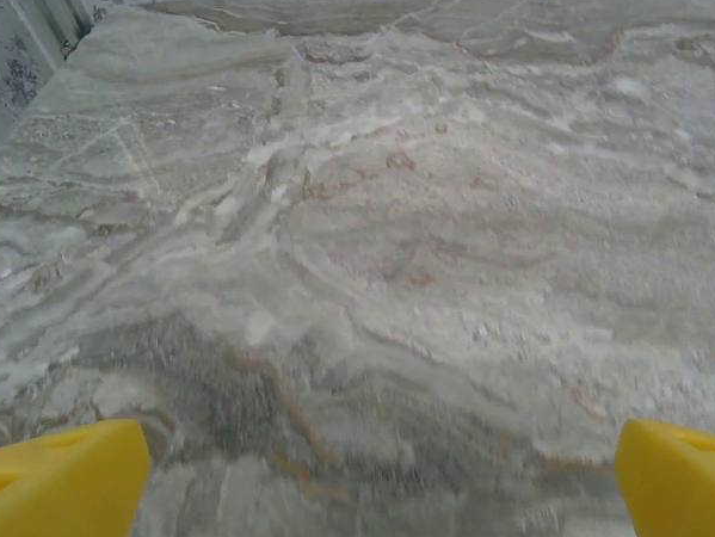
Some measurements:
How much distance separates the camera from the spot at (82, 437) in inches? The spot at (82, 437) sits about 3.3 inches away.
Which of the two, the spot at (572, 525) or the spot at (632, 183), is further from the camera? It's the spot at (632, 183).
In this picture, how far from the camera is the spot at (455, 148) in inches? The spot at (455, 148) sits about 9.3 inches away.
